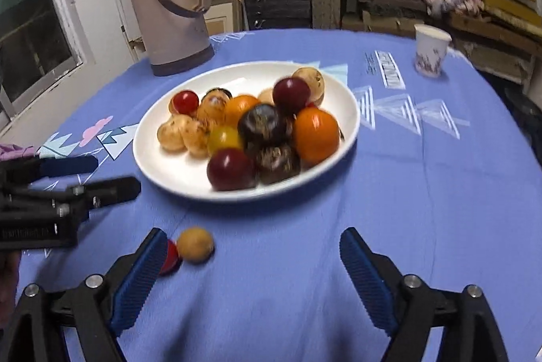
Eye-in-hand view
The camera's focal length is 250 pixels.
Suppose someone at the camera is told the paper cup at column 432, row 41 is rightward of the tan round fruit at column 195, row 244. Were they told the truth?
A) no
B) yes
B

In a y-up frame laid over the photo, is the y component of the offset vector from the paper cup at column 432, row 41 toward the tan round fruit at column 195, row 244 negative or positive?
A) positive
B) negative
B

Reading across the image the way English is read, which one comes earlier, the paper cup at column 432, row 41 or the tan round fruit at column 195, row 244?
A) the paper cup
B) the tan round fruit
B

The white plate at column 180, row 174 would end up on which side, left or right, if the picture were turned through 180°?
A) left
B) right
B

